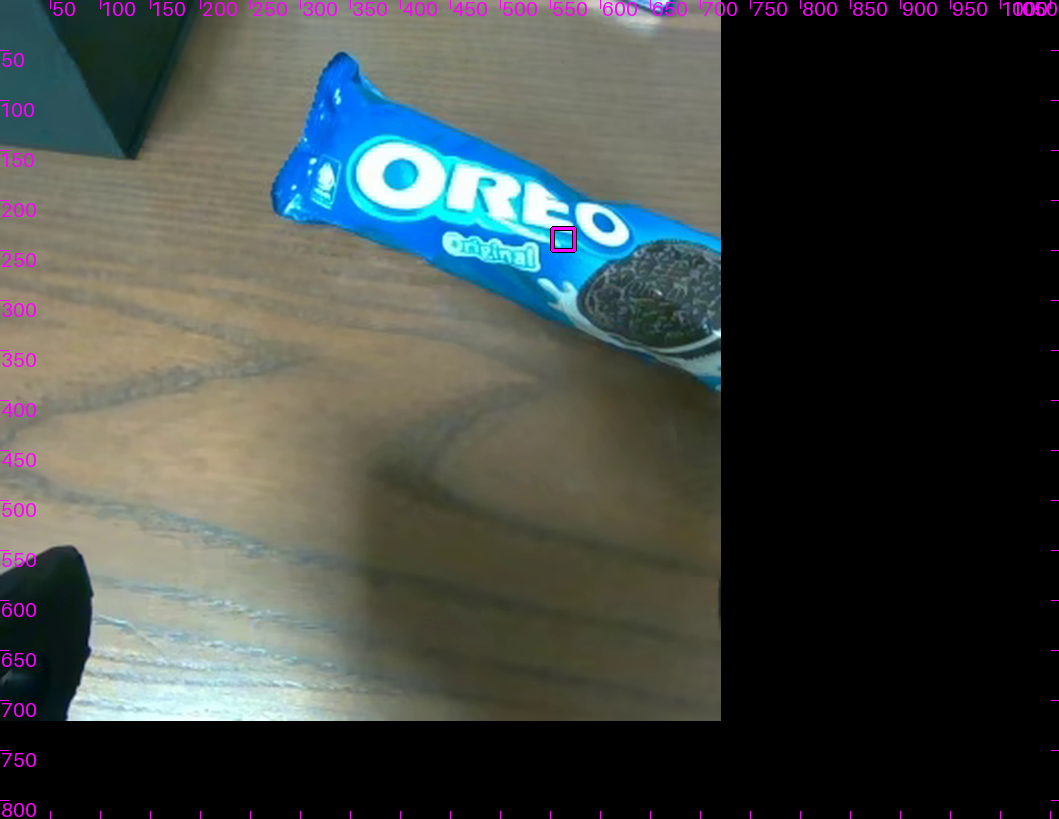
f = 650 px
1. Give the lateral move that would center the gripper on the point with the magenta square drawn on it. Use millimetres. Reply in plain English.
49 mm right, more or less.
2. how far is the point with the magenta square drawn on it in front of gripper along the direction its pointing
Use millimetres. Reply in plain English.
I'd say 117 mm.
